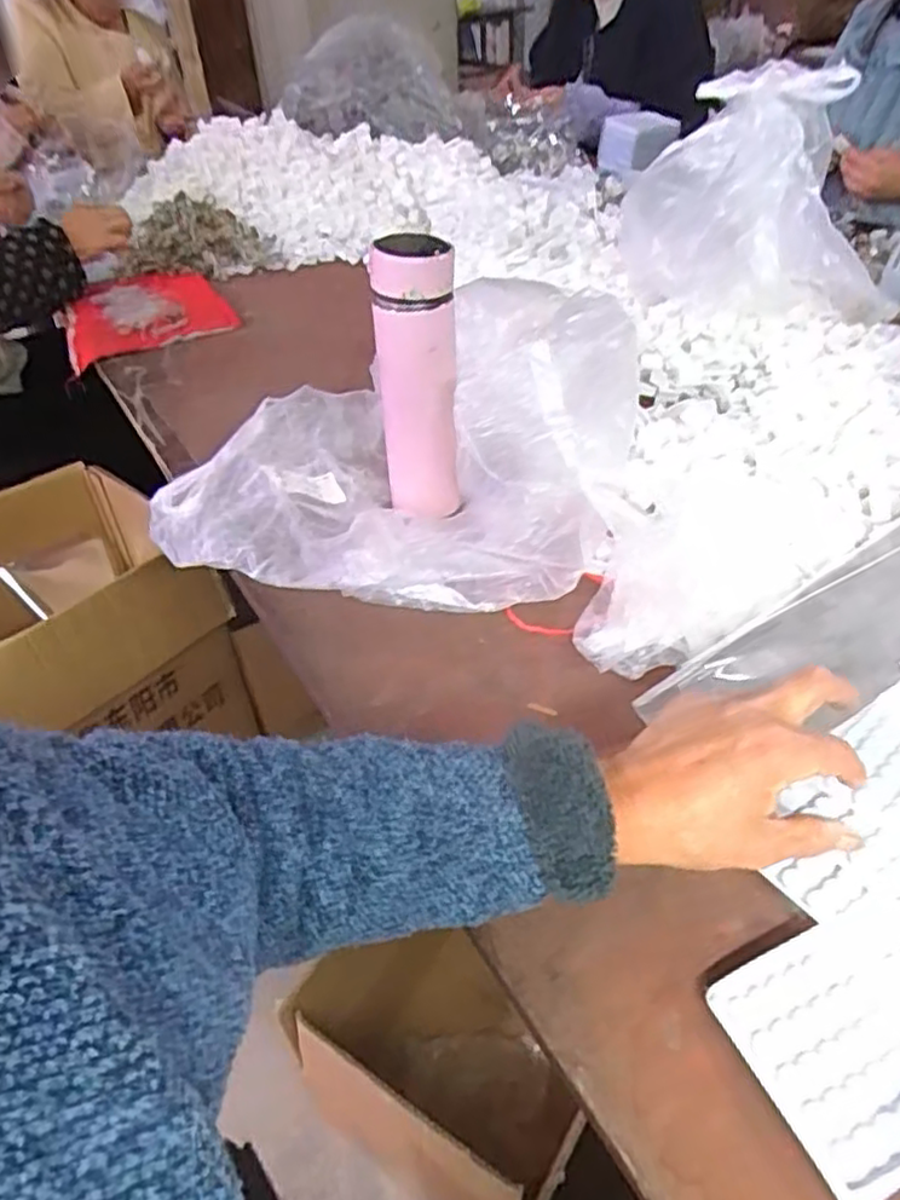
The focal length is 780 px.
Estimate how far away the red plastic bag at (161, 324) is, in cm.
113.4
